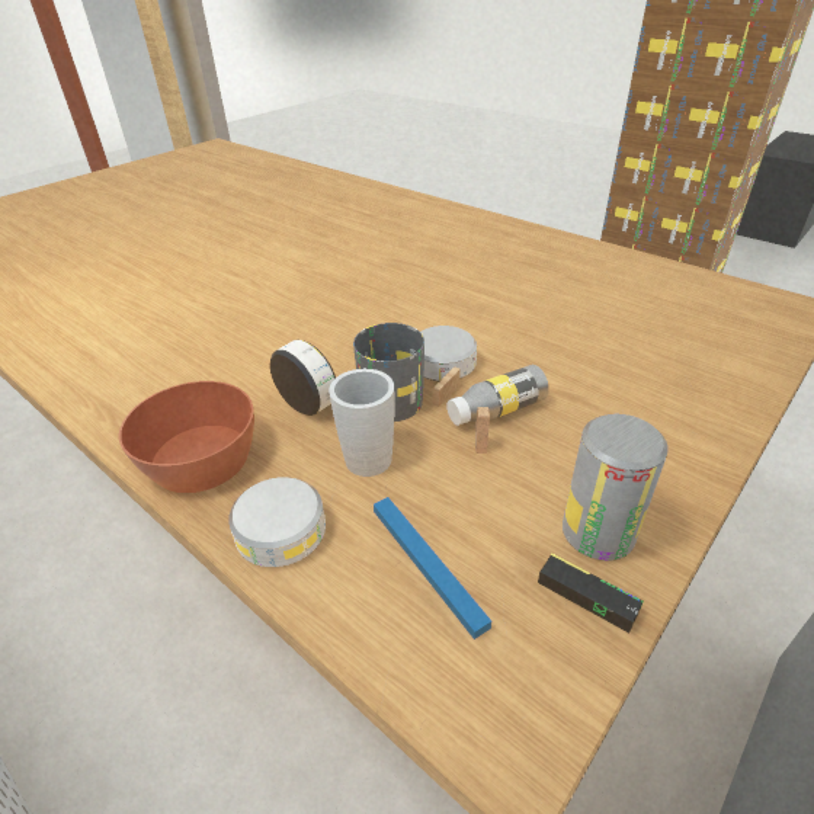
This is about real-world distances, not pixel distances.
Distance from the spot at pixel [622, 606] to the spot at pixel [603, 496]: 8.9cm
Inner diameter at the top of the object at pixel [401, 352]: 7.7cm
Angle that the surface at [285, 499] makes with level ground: 0°
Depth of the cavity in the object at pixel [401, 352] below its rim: 8.5cm
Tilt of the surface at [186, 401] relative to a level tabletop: 75°
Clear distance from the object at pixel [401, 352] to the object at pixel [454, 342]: 2.1cm
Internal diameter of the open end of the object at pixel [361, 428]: 5.3cm
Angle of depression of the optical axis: 39°
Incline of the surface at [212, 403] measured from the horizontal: 74°
